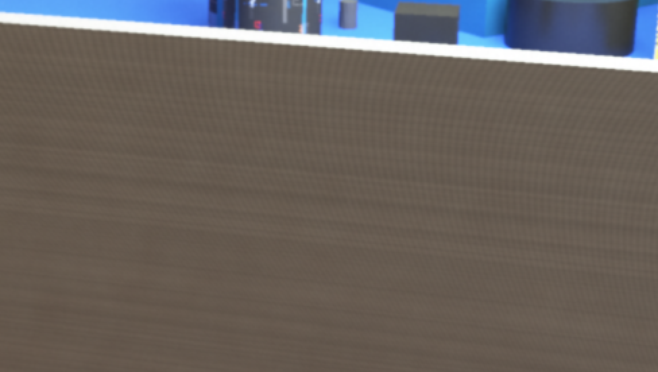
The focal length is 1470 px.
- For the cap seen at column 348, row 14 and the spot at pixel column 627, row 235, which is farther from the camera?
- the cap seen at column 348, row 14
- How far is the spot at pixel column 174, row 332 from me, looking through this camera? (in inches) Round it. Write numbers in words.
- thirty-three inches
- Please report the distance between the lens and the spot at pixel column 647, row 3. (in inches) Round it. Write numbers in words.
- fifty-four inches
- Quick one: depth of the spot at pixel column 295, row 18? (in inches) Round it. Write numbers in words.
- forty-four inches
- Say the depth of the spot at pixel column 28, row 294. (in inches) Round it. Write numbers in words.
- thirty-three inches
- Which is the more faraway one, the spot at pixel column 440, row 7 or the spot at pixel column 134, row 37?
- the spot at pixel column 440, row 7
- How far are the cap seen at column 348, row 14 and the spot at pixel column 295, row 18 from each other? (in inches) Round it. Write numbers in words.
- five inches
